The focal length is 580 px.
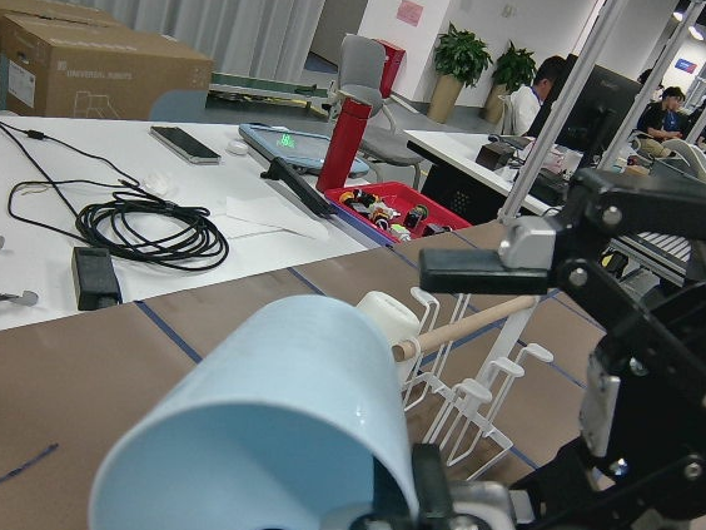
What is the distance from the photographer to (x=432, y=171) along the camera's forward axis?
2218mm

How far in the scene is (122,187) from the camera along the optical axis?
1040 millimetres

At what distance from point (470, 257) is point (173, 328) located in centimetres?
52.5

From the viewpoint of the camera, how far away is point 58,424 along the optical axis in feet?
1.599

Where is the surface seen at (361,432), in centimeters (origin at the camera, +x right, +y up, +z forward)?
(0.2, -3.5, 12.1)

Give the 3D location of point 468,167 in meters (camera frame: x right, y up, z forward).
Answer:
(0.404, 0.340, 2.017)

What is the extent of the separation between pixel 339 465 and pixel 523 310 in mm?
459

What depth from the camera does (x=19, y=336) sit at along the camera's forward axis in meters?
0.555

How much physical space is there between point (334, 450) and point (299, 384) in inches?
2.33

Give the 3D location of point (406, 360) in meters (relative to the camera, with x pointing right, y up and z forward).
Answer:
(0.040, -0.072, 0.435)

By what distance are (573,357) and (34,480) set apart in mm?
756

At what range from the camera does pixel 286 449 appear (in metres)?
0.177

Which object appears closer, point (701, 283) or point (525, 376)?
point (701, 283)

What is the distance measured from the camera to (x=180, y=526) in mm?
149

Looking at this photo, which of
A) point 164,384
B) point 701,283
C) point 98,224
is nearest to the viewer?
point 701,283

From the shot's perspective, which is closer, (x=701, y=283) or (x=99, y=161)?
(x=701, y=283)

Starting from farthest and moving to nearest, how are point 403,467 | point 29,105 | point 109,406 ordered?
point 29,105 → point 109,406 → point 403,467

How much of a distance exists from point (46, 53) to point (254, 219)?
1925 mm

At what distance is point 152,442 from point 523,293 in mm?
109

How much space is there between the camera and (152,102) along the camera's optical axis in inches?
117.29

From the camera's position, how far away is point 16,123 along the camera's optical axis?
3.659 feet

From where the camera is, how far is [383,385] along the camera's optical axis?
0.155 metres

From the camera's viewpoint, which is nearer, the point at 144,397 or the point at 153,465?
the point at 153,465
